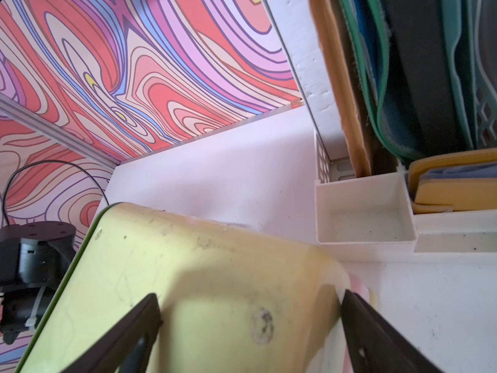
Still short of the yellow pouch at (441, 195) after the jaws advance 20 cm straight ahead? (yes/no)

no

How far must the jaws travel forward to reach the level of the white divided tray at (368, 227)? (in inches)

6 in

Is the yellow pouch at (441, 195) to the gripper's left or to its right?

right

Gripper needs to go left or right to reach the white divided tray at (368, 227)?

right

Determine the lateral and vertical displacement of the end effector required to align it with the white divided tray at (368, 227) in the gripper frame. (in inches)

right: 6 in, then down: 3 in

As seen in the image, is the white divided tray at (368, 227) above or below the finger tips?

above

